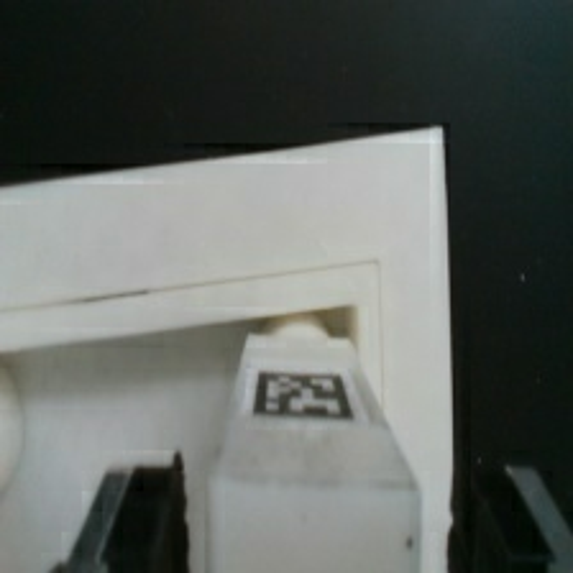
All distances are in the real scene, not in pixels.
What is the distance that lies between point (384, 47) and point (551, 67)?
0.060 meters

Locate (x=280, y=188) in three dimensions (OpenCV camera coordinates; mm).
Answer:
(-3, -16, 118)

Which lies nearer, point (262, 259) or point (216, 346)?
point (262, 259)

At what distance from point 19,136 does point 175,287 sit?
0.238 feet

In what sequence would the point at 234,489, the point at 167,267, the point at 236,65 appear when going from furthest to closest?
the point at 236,65
the point at 167,267
the point at 234,489

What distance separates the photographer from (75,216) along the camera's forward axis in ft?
0.384

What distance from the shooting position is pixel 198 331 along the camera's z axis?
0.147 m

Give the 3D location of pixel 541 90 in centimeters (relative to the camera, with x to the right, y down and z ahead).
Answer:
(9.0, -3.9, 14.6)

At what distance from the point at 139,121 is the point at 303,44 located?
6.0cm

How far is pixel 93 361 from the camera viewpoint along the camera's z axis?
147 millimetres

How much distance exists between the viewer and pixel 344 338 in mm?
125

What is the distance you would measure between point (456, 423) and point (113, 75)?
0.470ft

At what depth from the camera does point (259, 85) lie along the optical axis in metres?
0.144

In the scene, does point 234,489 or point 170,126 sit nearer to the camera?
point 234,489

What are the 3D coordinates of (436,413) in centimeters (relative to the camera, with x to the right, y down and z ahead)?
(4.4, 2.2, 12.3)

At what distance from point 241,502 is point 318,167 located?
0.231ft

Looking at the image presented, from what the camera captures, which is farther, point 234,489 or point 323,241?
point 323,241

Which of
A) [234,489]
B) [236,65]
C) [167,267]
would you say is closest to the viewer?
[234,489]

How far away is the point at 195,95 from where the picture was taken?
0.144 m

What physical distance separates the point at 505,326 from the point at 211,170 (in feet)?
0.366

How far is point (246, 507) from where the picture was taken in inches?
2.41

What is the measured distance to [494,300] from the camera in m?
0.150

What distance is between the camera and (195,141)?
14.5cm
